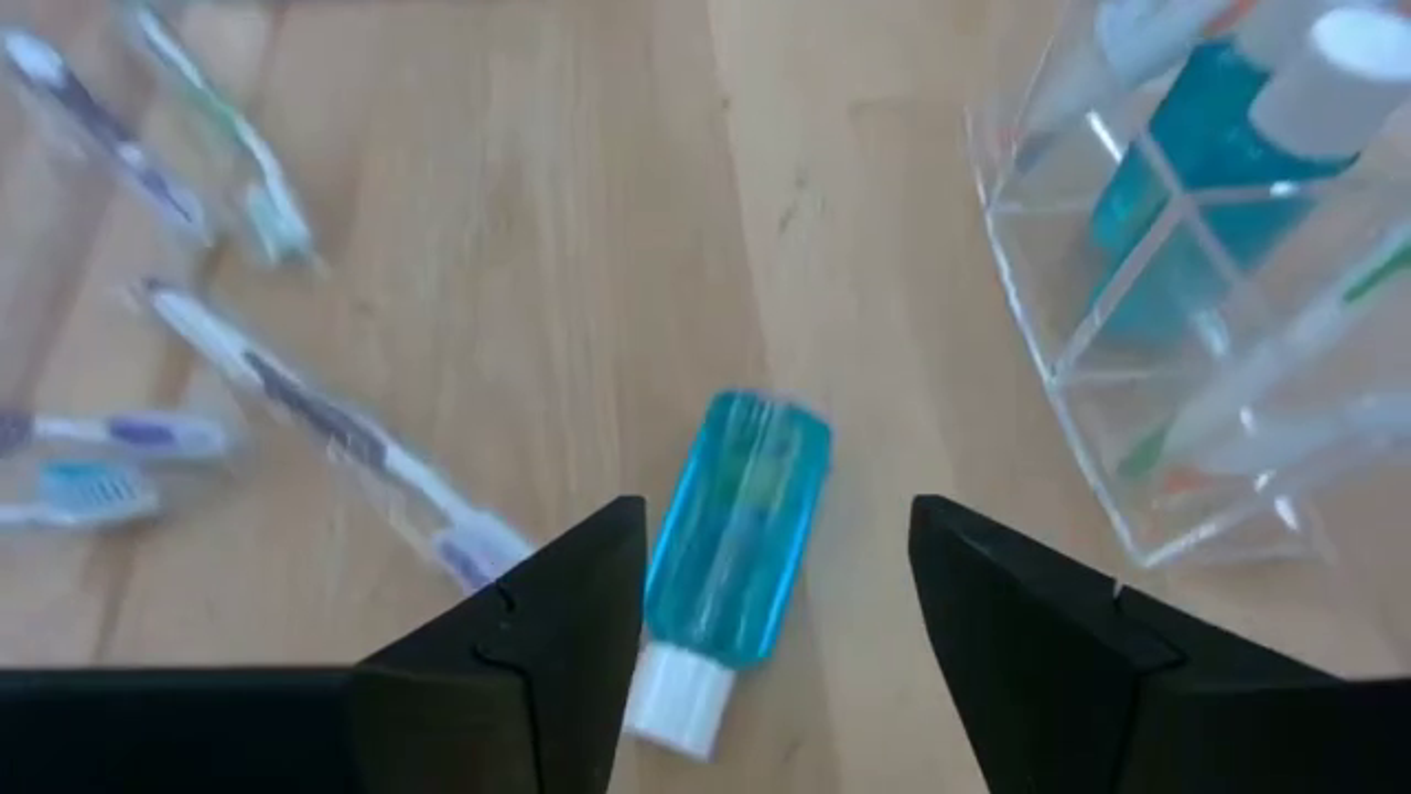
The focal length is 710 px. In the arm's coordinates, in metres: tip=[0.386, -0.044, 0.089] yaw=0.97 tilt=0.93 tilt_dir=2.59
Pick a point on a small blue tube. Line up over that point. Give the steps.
Small blue tube: pixel (735, 537)
Spot straight below the gripper: (771, 637)
Error right in the picture ≈ -0.008 m
Error up in the picture ≈ 0.024 m
Picture right, in the arm's axes = (cos(yaw), sin(yaw)) = (cos(0.97), sin(0.97)) = (0.565, 0.825)
Picture up, in the arm's axes = (-sin(yaw), cos(yaw)) = (-0.825, 0.565)
Move = error right × picture right + error up × picture up = -0.008 × (0.565, 0.825) + 0.024 × (-0.825, 0.565) = (-0.024, 0.007) m
New position = tip + move = (0.386, -0.044) + (-0.024, 0.007) = (0.362, -0.037) m
Distance to move = √((-0.024)² + 0.007²) = 0.025 m
Lined up before the move (within 0.02 m)? 0.025 ≥ 0.02, so no
